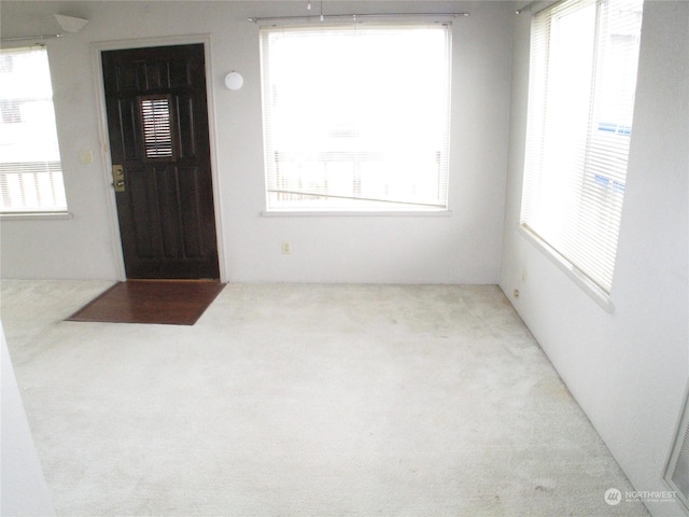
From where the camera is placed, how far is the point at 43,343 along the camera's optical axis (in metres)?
3.25

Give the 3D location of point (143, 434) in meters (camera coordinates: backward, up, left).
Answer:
(-2.29, -0.83, 0.95)

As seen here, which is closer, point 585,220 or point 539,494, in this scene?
point 539,494

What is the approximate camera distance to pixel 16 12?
12.9 feet

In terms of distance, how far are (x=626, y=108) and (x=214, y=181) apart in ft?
10.0

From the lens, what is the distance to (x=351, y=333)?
130 inches

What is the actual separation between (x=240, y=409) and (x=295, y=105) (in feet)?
8.18

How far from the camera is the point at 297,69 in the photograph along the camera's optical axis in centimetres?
388

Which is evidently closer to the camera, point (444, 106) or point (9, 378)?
point (9, 378)

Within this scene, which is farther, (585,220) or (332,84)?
(332,84)

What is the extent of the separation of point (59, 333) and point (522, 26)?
12.8 ft

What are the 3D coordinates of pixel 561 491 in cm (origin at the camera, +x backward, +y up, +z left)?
(-190, -91, -85)

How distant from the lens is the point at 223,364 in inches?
115

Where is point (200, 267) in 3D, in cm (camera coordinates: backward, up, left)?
(-438, -8, 129)

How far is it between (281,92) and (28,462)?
3.24m

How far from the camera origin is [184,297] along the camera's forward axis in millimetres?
4031

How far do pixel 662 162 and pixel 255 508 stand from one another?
1.99m

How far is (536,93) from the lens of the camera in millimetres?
3297

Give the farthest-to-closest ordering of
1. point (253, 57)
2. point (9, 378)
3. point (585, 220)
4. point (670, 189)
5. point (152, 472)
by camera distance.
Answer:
point (253, 57)
point (585, 220)
point (152, 472)
point (670, 189)
point (9, 378)

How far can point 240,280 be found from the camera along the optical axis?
434cm

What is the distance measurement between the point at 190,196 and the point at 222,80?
1.00 metres

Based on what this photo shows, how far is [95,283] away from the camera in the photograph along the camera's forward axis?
4.40m

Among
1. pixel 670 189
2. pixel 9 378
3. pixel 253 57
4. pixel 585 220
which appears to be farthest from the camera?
pixel 253 57
